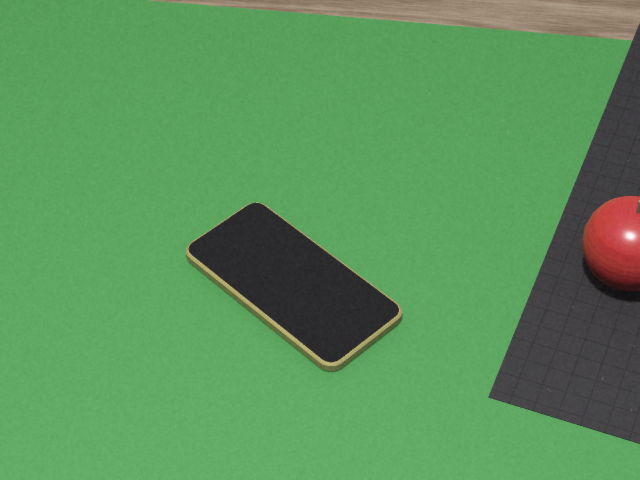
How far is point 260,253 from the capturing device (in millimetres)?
1017

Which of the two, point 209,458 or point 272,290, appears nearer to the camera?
point 209,458

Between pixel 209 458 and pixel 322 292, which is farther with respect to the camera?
pixel 322 292

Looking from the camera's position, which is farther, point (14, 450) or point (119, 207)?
point (119, 207)

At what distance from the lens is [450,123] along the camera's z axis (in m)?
1.12

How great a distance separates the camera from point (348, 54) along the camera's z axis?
3.853 ft

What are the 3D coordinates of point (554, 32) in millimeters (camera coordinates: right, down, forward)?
(252, -223, 1595)

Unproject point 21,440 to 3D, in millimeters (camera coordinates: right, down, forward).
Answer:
(-185, 125, 921)

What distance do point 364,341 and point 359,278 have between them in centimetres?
5.5

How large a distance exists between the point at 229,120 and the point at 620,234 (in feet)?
1.05

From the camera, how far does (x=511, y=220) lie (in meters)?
1.05

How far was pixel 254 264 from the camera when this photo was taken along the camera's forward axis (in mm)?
1010

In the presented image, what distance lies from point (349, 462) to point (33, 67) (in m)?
0.45

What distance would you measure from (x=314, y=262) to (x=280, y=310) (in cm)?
4.8

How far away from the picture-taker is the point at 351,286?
0.99m

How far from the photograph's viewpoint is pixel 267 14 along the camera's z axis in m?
1.21

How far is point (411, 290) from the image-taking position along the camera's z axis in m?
1.00
